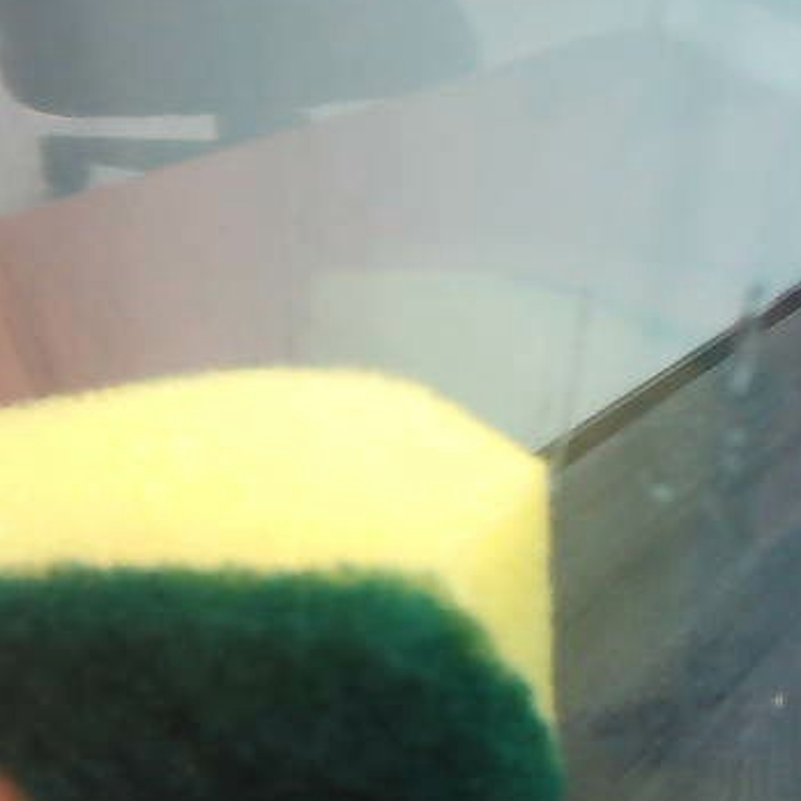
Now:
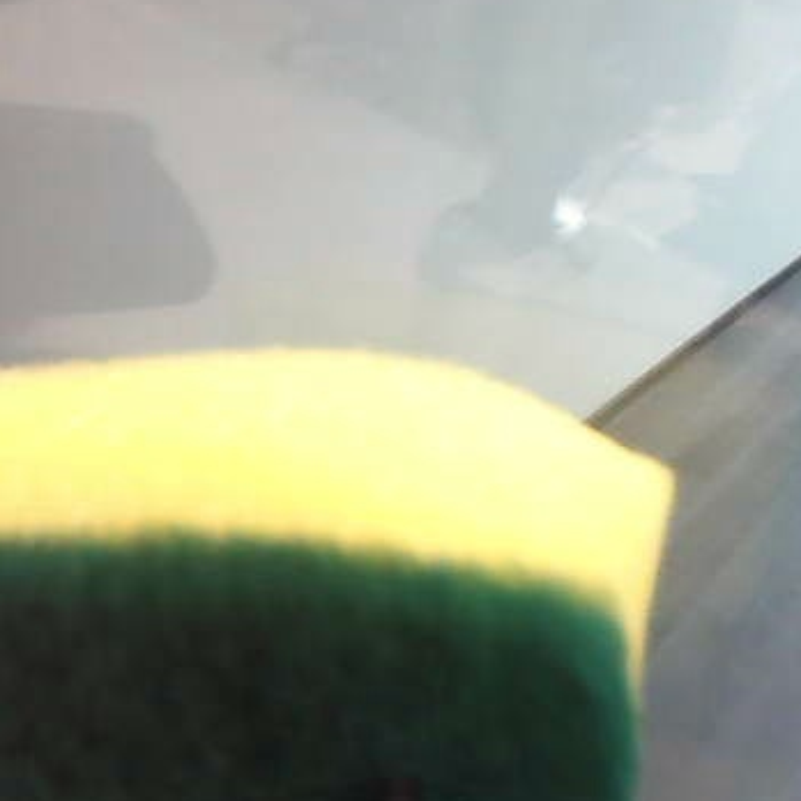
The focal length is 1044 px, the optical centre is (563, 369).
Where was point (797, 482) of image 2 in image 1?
out of view
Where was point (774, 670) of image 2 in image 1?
out of view
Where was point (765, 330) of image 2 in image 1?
out of view
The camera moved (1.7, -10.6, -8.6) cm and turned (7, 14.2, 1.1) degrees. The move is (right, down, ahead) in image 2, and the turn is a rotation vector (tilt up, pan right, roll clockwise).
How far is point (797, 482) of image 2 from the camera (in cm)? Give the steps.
Match in image 1: out of view, so can't triangulate
Depth: about 207.4 cm
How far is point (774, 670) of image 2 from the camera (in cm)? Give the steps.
Match in image 1: out of view, so can't triangulate
Depth: about 161.4 cm
